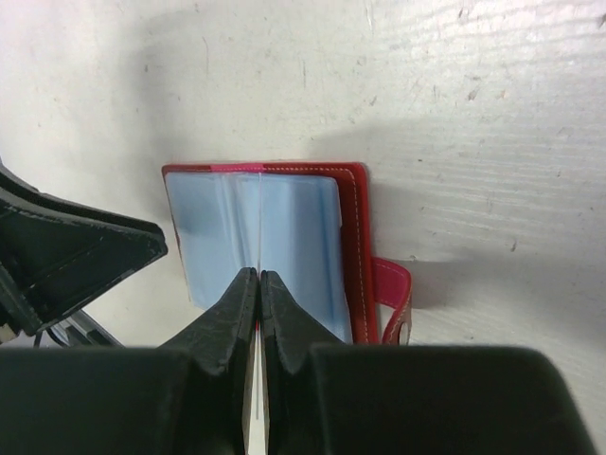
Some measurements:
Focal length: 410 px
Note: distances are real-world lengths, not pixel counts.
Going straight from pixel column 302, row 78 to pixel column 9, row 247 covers 168mm.
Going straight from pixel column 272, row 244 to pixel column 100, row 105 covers 208mm.
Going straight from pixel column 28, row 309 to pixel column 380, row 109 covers 196mm.
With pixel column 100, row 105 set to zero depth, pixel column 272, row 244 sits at -105mm.
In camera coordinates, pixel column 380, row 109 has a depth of 161mm.
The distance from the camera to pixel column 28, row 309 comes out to 199mm.
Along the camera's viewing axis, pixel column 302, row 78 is 180mm out.
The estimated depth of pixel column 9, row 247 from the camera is 195mm.
